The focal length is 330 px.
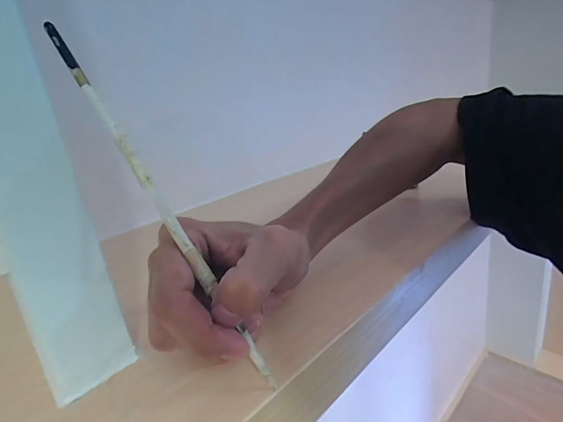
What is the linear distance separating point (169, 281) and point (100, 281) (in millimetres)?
53

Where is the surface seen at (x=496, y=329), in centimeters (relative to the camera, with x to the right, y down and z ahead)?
(89.8, 49.3, 137.8)

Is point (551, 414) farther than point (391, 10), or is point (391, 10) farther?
point (551, 414)

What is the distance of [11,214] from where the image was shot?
147 millimetres

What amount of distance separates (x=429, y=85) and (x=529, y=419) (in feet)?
4.123

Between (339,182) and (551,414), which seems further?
(551,414)

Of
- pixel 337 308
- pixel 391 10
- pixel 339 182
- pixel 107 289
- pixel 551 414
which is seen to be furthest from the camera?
pixel 551 414

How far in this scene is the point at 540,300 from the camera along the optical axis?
1.310 metres

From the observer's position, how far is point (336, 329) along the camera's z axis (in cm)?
19.7

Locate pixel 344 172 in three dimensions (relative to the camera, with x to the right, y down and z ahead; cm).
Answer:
(5.0, -3.0, 25.9)

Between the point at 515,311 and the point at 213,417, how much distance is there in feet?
5.149

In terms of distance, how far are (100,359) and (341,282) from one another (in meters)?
0.158

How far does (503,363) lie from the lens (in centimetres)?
141.5

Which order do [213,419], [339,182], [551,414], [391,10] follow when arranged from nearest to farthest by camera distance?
[213,419]
[339,182]
[391,10]
[551,414]

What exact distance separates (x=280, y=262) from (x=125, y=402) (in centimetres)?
10.9

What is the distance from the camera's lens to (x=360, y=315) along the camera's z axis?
208 millimetres

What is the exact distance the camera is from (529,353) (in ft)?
4.392

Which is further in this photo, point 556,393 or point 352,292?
point 556,393

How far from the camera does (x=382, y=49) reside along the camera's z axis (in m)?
0.922

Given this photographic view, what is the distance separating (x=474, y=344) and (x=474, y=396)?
27.3 centimetres

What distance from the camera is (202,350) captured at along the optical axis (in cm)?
14.2

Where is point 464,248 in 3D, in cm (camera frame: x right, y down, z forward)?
(18.0, 3.7, 32.5)

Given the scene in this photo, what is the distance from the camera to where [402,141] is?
291 millimetres
